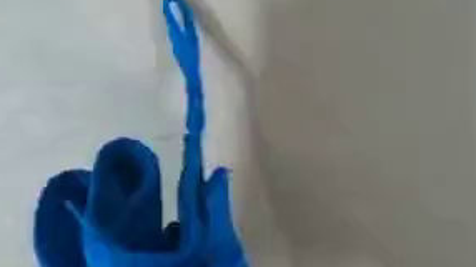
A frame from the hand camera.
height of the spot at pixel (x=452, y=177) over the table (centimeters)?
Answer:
0.0
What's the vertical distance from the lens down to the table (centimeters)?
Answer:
21.5
